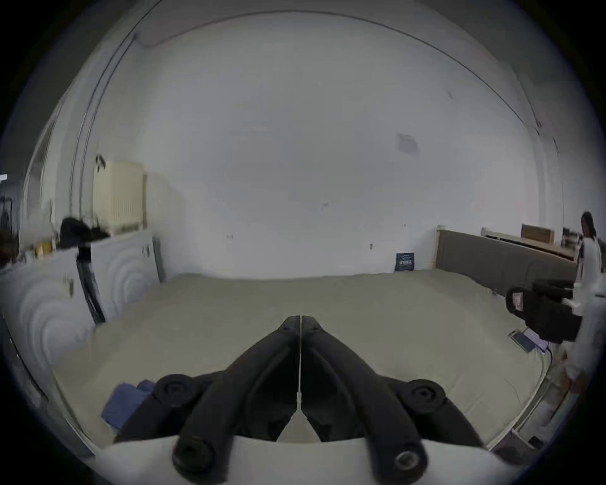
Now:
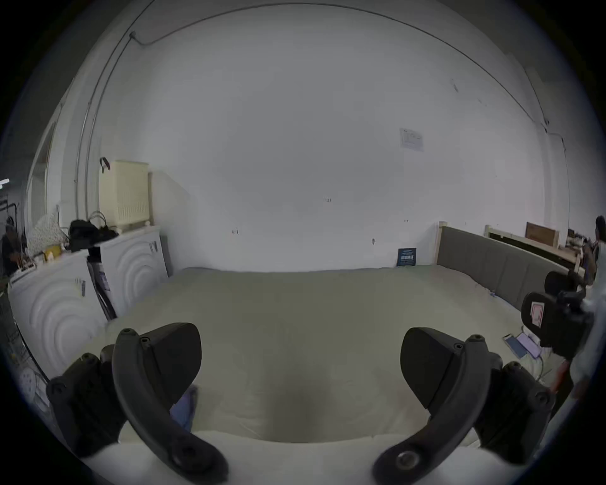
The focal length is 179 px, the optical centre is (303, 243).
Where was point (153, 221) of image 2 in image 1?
[147, 224]
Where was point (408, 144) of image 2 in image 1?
[404, 148]
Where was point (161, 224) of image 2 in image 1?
[154, 228]
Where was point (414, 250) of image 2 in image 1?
[412, 255]
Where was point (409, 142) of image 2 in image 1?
[405, 147]
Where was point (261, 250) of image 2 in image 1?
[256, 256]
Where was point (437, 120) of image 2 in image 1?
[432, 125]
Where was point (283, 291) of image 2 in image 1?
[280, 297]
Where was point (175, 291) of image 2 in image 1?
[166, 296]
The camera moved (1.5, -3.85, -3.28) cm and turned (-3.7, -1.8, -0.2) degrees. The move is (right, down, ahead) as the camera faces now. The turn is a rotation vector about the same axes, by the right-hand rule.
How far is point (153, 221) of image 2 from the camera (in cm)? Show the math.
Same point in image 1: (147, 224)
Lens distortion: too large to triangulate
Depth by eye ≈ 113.3 cm
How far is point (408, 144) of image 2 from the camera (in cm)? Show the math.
Same point in image 1: (404, 148)
Lens distortion: too large to triangulate
Depth by eye ≈ 105.3 cm
